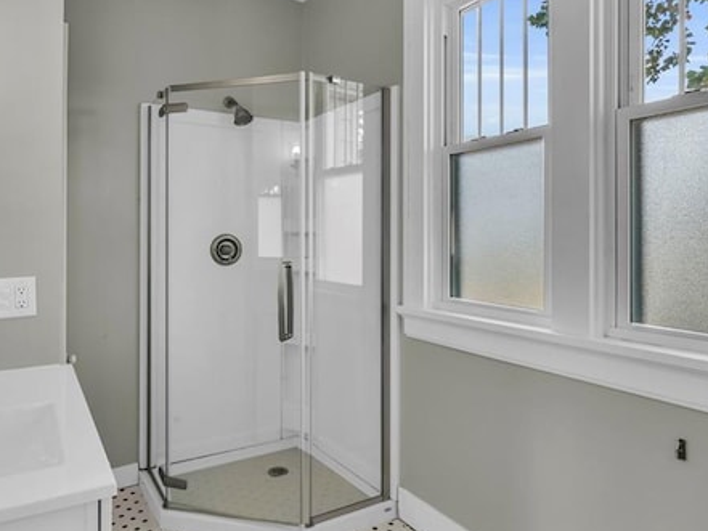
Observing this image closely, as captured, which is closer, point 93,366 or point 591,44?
point 591,44

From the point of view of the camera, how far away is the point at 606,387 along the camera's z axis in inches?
62.1

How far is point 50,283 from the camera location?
5.78ft

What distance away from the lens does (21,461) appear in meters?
1.29

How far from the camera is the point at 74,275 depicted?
2.48 meters

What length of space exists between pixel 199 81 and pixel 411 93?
1.24 meters

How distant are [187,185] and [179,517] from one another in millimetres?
1457

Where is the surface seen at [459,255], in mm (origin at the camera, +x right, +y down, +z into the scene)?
(422, -42, 2164)

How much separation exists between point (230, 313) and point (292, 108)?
3.34 feet

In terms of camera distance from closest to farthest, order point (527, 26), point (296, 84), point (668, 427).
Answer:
point (668, 427), point (527, 26), point (296, 84)

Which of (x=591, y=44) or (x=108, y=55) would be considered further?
(x=108, y=55)

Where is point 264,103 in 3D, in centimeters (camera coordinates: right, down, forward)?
(-40, -72, 232)

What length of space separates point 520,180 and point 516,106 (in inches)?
10.6

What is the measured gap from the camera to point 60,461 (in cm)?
108

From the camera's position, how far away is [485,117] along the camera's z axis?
204cm

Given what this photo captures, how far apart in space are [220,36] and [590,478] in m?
2.65

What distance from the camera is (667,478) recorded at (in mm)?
1451

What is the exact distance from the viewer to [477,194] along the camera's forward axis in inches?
81.6

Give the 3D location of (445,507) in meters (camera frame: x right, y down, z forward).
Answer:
(0.36, 0.96, 2.18)

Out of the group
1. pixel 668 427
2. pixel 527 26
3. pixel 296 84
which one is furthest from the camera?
pixel 296 84

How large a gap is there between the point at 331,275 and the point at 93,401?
134 cm

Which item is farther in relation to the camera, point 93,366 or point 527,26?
point 93,366

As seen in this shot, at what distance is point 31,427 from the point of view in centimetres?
138
